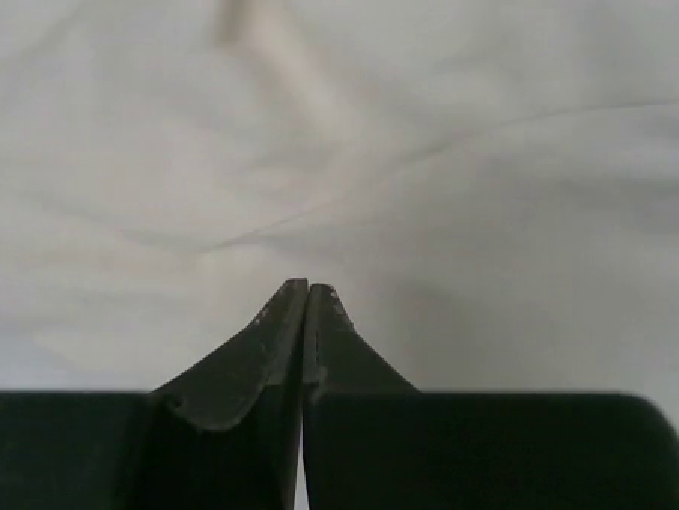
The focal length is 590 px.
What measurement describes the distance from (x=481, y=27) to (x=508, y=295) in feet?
0.314

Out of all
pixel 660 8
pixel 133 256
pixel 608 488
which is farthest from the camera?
pixel 133 256

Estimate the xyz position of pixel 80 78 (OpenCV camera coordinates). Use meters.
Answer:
(-0.108, -0.074, 0.241)

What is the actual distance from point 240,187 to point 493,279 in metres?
0.104

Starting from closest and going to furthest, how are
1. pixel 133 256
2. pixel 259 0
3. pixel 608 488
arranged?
1. pixel 608 488
2. pixel 259 0
3. pixel 133 256

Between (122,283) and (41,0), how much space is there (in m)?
0.124

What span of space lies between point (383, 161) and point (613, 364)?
4.43 inches

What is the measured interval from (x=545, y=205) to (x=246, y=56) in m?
0.122

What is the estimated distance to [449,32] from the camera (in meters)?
0.197

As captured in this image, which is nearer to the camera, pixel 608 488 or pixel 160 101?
pixel 608 488

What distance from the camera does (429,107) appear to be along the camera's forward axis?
8.10 inches

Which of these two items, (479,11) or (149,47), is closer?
(479,11)

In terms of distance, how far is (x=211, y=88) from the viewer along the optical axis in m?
0.226

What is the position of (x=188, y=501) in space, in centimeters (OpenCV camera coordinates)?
(-1.1, 1.8, 4.4)

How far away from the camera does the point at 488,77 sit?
0.649 feet

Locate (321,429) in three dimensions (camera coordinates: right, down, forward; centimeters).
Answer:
(-0.1, 1.0, 3.4)

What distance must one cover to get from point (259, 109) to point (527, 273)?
117 mm

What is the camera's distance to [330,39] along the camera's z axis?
20.8cm

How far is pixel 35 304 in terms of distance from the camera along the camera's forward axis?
11.33 inches

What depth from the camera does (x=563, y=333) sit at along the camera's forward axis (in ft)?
0.718

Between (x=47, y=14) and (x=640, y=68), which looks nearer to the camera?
(x=640, y=68)

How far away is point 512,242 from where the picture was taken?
21.3cm

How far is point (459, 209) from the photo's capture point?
215 millimetres
